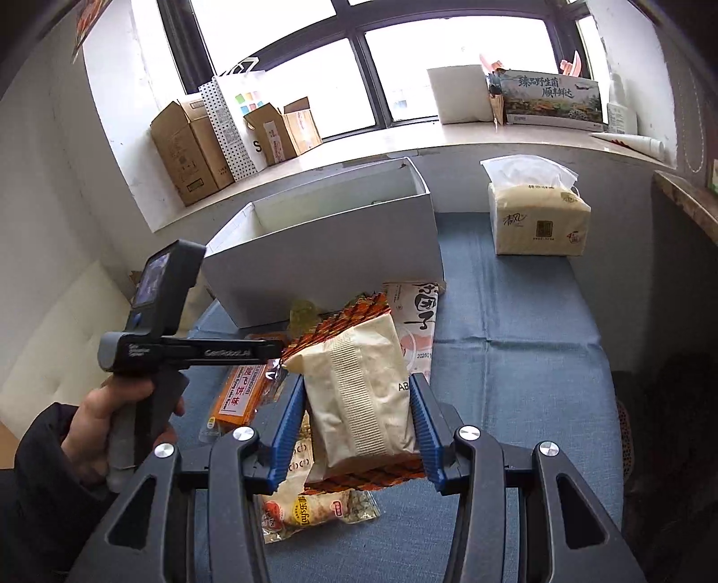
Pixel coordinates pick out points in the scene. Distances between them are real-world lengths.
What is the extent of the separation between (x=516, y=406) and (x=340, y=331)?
16.2cm

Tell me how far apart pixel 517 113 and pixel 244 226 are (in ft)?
2.30

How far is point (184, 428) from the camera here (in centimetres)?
26.1

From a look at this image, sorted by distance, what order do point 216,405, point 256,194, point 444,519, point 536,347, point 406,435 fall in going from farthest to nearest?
point 256,194 > point 216,405 > point 536,347 > point 444,519 > point 406,435

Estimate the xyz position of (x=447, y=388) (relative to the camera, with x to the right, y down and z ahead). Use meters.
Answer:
(0.080, 0.067, 0.222)

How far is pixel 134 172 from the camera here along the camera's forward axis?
25.87 inches

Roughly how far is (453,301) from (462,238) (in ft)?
0.47

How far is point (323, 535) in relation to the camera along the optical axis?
15.3 centimetres

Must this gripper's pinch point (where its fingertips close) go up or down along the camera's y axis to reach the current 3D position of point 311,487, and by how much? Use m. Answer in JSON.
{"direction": "down", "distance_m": 0.040}

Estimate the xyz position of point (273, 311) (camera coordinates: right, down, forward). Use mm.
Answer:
(-103, 0, 349)

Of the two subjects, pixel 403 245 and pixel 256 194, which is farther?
pixel 256 194

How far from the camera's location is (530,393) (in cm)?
18.8

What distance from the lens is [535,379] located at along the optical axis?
0.20 metres

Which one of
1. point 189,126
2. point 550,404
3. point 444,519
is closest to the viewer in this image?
point 444,519

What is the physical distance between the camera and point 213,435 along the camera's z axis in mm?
245

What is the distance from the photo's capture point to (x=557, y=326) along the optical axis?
0.22 metres

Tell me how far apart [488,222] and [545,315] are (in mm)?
224

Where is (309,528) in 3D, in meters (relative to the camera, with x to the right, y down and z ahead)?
(-0.033, 0.164, 0.159)

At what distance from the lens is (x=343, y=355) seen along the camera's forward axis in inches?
4.71

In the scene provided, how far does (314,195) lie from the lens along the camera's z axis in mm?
442

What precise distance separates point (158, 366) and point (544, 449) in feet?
0.72

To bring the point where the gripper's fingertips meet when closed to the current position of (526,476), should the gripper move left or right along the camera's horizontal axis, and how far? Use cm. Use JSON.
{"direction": "right", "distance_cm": 5.0}

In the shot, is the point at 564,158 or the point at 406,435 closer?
the point at 406,435

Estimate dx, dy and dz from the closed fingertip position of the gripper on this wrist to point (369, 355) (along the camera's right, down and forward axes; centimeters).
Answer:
(0.6, -1.7, -1.0)

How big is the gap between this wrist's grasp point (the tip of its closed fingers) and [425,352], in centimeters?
11.6

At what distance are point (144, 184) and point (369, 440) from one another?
3.624 feet

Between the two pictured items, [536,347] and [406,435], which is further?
[536,347]
